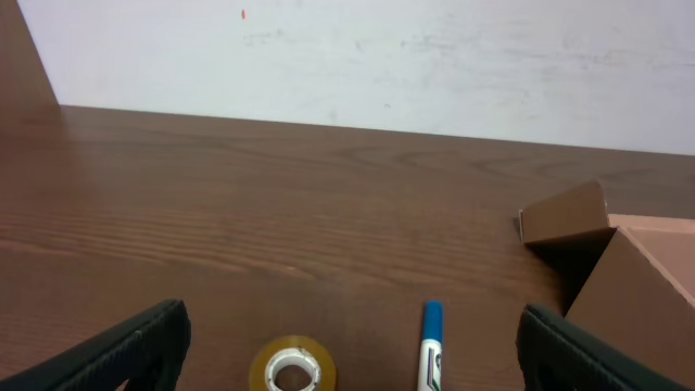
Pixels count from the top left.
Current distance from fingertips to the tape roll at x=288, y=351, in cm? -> 16 centimetres
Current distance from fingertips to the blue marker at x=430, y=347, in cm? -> 18 centimetres
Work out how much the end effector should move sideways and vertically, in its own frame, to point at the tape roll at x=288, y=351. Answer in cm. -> left by 4 centimetres / down by 13 centimetres
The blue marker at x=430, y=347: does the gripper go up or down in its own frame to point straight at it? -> down
